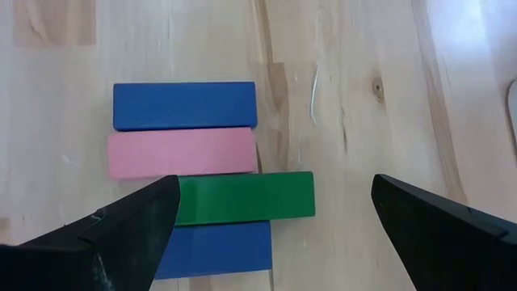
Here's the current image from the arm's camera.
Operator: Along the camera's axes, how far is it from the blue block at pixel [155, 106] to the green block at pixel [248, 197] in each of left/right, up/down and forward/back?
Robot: Right by 2 inches, down by 2 inches, back by 0 inches
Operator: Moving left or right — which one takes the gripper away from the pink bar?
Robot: Right
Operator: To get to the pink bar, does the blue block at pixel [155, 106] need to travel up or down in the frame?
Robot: Down
